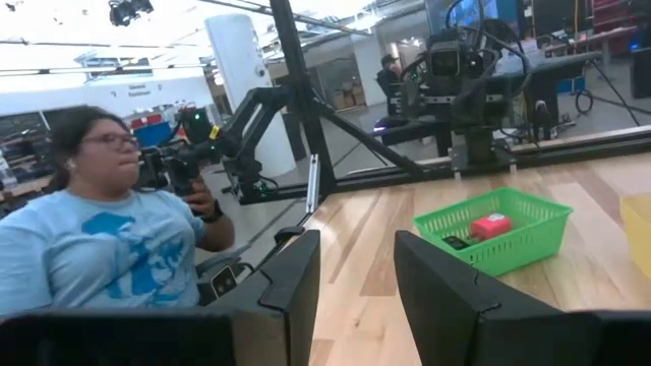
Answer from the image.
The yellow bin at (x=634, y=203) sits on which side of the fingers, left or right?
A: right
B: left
A
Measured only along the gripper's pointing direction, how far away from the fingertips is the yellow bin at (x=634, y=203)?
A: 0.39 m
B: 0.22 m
B
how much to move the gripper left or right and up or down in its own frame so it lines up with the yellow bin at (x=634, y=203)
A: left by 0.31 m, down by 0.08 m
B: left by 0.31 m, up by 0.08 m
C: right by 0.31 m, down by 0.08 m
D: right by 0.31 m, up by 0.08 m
C
